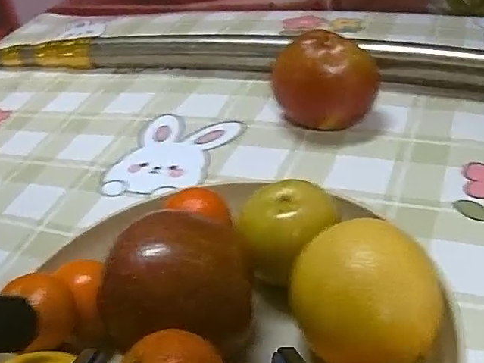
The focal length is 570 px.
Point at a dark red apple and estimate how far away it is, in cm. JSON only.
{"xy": [177, 283], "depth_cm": 19.5}
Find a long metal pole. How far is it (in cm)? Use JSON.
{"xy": [442, 63], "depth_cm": 34.2}
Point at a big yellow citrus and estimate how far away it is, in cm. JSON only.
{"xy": [363, 298], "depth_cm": 18.2}
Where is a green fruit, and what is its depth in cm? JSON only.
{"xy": [287, 222], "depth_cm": 23.0}
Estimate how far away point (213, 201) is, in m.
0.257
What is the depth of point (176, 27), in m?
0.548
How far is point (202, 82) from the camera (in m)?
0.435
